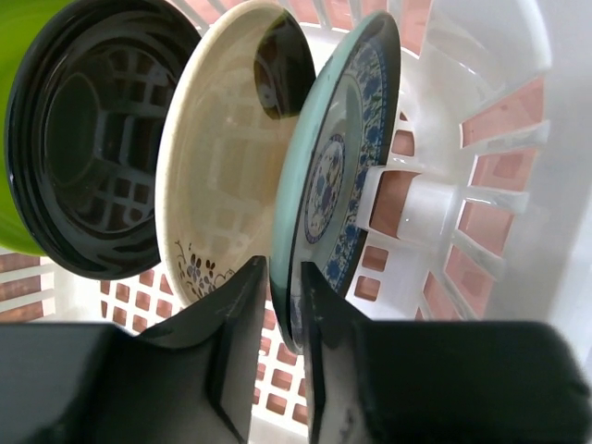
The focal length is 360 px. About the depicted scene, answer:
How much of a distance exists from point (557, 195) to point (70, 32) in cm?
18.1

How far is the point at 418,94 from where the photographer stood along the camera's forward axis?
22.8 cm

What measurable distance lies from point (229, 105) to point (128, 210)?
95 mm

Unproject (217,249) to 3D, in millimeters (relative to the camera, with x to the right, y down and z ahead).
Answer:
(-36, 11, 170)

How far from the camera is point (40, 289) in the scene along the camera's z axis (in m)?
0.293

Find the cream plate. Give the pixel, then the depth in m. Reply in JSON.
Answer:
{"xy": [223, 185], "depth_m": 0.166}

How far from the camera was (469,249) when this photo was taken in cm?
15.3

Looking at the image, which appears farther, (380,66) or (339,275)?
(339,275)

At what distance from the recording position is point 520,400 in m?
0.030

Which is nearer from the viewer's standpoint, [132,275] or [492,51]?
[492,51]

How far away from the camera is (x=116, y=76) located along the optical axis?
178mm

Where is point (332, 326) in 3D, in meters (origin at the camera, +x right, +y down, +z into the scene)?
(0.008, 0.022, 0.078)

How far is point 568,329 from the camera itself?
86 mm

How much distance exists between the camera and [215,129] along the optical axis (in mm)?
146

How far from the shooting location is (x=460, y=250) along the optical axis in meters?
0.166

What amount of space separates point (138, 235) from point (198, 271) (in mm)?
79

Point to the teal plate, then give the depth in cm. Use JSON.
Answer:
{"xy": [333, 177], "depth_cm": 17.9}

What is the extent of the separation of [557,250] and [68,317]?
351 millimetres

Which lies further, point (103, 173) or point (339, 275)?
point (339, 275)
